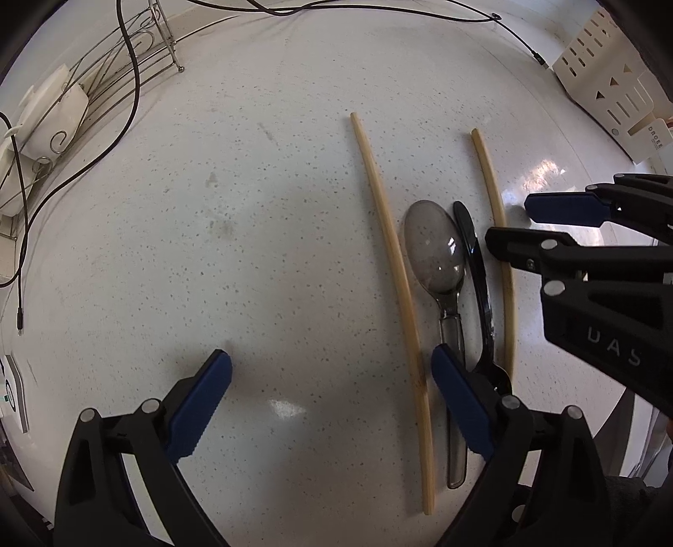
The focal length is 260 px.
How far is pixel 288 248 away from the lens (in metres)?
0.12

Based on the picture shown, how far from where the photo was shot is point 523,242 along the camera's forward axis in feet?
0.30

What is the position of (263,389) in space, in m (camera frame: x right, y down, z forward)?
(-0.034, 0.052, 0.115)

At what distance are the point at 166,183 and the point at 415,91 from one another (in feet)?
0.58

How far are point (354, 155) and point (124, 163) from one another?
0.558 ft

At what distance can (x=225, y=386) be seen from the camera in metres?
0.10

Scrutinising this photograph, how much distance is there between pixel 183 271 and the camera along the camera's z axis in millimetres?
122

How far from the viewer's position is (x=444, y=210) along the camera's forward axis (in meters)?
0.13

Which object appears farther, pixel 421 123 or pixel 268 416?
pixel 421 123

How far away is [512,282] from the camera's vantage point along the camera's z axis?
120 mm

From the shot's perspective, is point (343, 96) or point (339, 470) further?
point (343, 96)

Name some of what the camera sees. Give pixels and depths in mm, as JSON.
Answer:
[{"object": "grey spoon", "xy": [435, 248], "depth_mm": 122}]

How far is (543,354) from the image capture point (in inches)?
4.59

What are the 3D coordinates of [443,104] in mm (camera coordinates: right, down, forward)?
(78, -125, 137)

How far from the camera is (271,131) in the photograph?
0.13 metres

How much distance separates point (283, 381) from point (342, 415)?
33 millimetres
